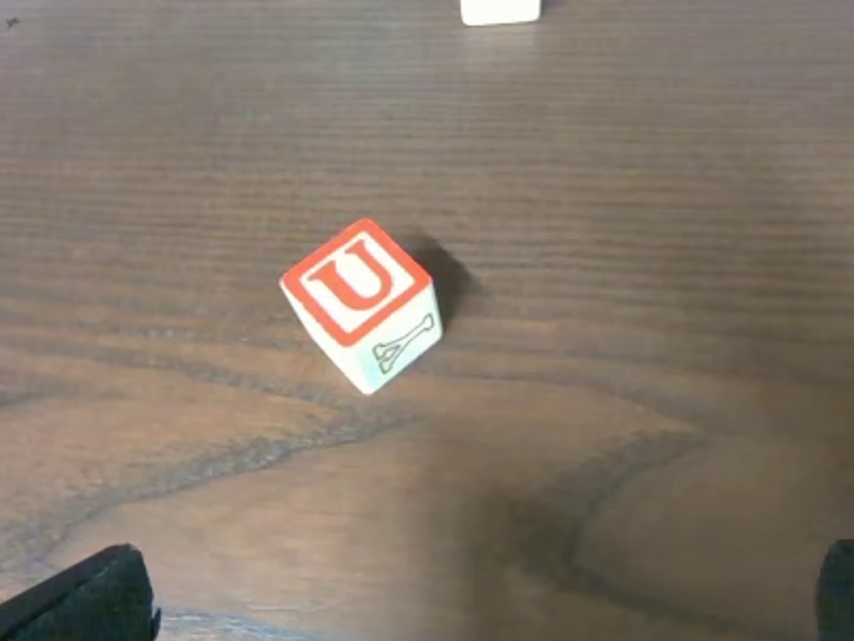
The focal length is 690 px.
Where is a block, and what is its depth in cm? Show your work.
Location: (360, 288)
Opposite edges: (321, 248), (414, 359)
Size in pixels = √((414 - 321)² + (359 - 248)²) = 145 px
Real size ≈ 3.9 cm
Distance from the camera = focal length · real size / size in pixels = 690 · 3.9 / 145 = 18.6 cm
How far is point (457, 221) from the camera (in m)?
0.222
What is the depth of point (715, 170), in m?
0.225
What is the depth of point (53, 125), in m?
0.254
